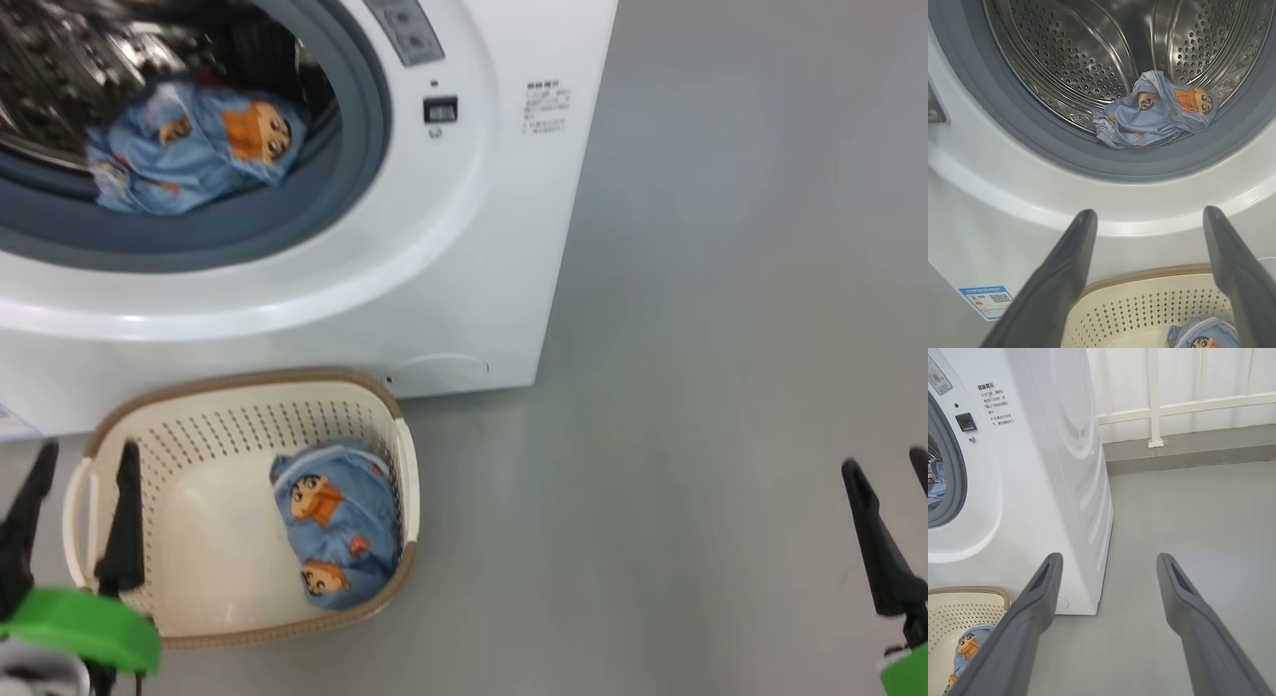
The distance from the blue label seen at (989,301) to the machine seen at (1150,213) is 291mm.
The distance from pixel (971,141) to pixel (1227,344) is 391mm.
The distance from pixel (1116,131) to pixel (982,202) is 161mm.
The distance from pixel (1054,222) to pixel (1097,275) is 121mm.
Checking the machine seen at (1150,213) against the blue label seen at (989,301), the farther from the camera turns out to be the blue label.
From the camera, pixel (1227,344) is more distant than pixel (971,141) by 49mm.
The distance between the lens and pixel (982,202) is 305mm.
In the depth comparison of pixel (1116,131) and pixel (1010,130), the closer one is pixel (1010,130).
